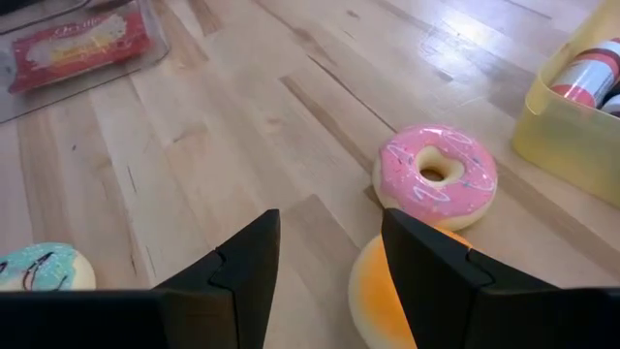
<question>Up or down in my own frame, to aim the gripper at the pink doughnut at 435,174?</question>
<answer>For pointing at the pink doughnut at 435,174, the required vertical shift in the end effector's frame is down.</answer>
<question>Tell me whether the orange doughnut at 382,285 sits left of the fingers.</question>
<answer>No.</answer>
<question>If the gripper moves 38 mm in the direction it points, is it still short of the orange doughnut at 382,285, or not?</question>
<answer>Yes.</answer>
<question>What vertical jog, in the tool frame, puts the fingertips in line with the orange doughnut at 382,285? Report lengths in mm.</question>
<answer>The up/down move of the end effector in its own frame that lines it up with the orange doughnut at 382,285 is 67 mm down.</answer>
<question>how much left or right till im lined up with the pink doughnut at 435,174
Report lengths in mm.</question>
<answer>The left-right offset of the pink doughnut at 435,174 with respect to the end effector is 84 mm right.</answer>
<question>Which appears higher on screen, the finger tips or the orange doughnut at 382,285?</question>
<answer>In the photo, the finger tips appear higher than the orange doughnut at 382,285.</answer>
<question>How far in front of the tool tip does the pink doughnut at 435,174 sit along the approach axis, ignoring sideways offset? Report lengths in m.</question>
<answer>The remaining forward travel before the fingers are even with the pink doughnut at 435,174 is 0.124 m.</answer>
